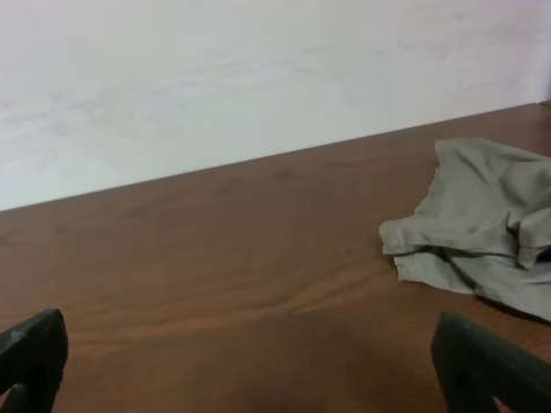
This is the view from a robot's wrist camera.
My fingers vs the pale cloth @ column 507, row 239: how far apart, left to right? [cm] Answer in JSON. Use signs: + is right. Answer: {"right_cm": 18.9}
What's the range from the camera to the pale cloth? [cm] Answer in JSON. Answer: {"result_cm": 27.0}
